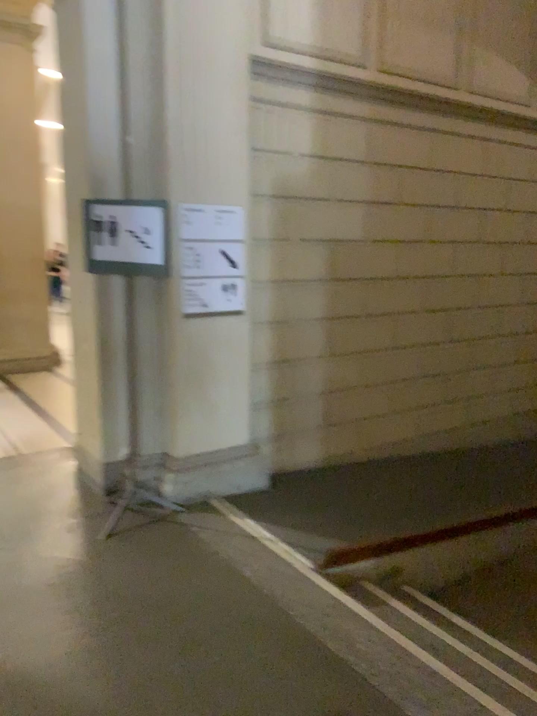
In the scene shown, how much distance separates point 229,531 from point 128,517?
1.97 feet

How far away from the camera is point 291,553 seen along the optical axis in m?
3.09

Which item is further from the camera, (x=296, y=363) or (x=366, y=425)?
(x=366, y=425)

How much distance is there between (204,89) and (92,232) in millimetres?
1060

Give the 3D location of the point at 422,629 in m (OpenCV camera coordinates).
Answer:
(0.69, 1.24, 2.71)

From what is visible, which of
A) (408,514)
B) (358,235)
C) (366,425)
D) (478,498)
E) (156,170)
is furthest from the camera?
(366,425)

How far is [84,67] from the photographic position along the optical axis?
3.46 meters

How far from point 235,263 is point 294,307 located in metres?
0.69

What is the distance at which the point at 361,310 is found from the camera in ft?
15.2

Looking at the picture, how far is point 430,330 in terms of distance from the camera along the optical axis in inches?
195

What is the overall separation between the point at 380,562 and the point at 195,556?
1.04m

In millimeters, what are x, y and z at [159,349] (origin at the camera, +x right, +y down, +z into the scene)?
(-669, -38, 3629)

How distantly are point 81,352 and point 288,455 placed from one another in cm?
164

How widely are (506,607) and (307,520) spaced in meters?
1.19

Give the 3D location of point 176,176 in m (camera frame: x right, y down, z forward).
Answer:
(-0.54, -1.04, 3.46)

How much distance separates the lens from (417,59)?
4613mm

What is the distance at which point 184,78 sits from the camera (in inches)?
134

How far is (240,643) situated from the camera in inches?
93.7

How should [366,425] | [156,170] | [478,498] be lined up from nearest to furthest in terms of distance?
[156,170]
[478,498]
[366,425]

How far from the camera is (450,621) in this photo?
2.92m

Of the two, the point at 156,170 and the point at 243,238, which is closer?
the point at 156,170

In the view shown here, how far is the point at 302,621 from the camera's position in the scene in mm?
2516
